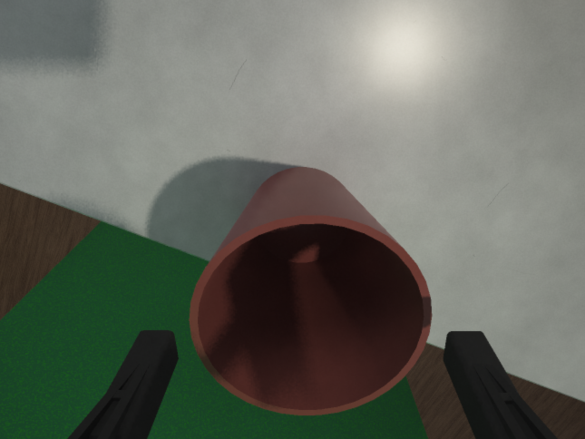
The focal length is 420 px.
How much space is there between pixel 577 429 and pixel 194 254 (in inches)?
76.44

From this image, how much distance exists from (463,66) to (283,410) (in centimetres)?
18.7

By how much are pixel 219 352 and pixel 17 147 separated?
16.5cm

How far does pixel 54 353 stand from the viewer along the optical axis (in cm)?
46.3

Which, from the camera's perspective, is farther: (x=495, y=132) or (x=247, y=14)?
(x=495, y=132)

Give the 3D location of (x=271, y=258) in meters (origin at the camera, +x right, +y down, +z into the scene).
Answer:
(-0.012, 0.023, 0.250)

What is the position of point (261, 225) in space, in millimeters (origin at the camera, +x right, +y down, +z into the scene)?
(-10, 2, 139)

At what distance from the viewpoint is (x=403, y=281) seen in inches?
6.68

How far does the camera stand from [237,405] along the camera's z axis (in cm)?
50.5

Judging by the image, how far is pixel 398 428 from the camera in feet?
1.93

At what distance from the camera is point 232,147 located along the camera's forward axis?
23.4 cm

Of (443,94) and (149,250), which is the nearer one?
(443,94)

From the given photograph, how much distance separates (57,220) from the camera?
124.6 cm

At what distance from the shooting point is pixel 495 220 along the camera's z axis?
0.830 ft

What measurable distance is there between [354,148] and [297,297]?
0.288 ft

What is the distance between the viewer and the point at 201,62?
0.711 feet

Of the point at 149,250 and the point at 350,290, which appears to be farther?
the point at 149,250

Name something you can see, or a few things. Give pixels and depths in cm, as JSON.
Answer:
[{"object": "cup", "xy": [309, 301], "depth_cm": 22.7}]
